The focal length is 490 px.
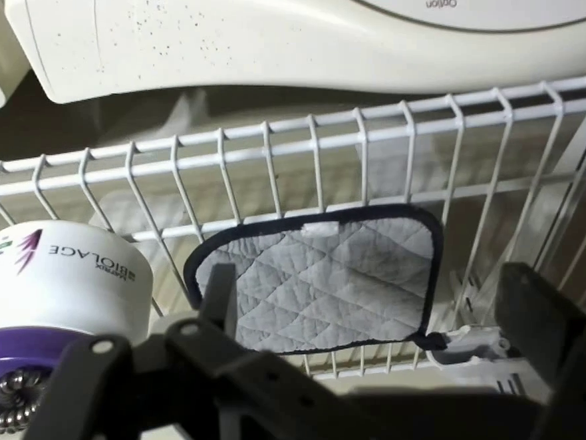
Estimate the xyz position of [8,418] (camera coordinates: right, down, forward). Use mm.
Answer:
(-142, 99, 239)

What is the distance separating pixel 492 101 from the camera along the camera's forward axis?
26.5cm

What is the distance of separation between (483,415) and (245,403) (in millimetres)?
44

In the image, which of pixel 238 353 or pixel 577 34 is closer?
pixel 238 353

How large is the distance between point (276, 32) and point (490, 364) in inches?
13.13

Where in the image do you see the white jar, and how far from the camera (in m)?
(48, 278), 0.245 m

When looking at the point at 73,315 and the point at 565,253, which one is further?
the point at 565,253

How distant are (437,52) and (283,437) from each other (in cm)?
38.6

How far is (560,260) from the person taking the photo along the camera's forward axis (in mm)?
365

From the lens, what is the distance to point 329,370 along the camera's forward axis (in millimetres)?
504

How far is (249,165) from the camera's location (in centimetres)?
26.1

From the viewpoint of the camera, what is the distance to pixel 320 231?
295mm

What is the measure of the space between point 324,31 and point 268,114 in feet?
1.311

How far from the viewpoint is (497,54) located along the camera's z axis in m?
0.401

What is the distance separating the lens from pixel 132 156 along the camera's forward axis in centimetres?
26.1

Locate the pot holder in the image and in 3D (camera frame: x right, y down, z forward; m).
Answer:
(328,292), at (0.024, 0.049, 0.333)

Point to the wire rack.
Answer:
(267,142)

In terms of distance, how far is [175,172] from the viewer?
0.256 meters

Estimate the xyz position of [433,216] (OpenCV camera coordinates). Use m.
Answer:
(0.085, -0.002, 0.300)

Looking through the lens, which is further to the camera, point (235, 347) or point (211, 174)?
point (211, 174)
